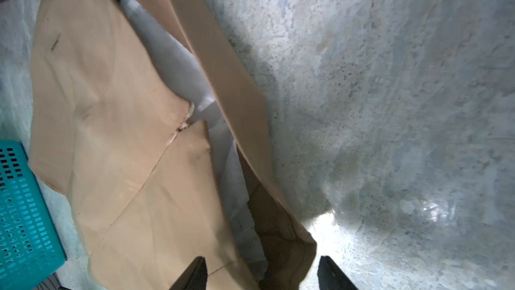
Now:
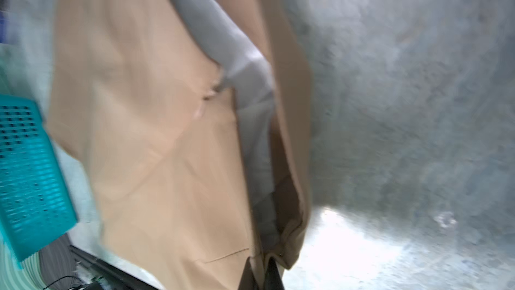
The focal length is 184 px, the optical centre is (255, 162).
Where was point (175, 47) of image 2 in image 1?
[140, 75]
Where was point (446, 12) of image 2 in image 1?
[348, 24]
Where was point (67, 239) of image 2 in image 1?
[56, 281]
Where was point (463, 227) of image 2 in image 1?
[399, 201]
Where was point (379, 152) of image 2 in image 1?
[321, 145]
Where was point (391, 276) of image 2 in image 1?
[353, 259]
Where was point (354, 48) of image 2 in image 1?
[287, 60]
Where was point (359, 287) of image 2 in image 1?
hidden
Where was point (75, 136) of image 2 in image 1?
[59, 169]
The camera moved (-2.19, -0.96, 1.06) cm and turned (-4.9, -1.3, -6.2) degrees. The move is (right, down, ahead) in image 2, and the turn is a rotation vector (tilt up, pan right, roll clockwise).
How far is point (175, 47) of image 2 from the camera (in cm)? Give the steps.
Same point in image 1: (140, 75)
Lens distortion: small, but non-square pixels can throw off triangulation
Depth by eye ≈ 11.8 cm
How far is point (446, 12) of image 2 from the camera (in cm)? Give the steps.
Same point in image 1: (348, 24)
Lens distortion: small, but non-square pixels can throw off triangulation
Depth by eye ≈ 7.5 cm
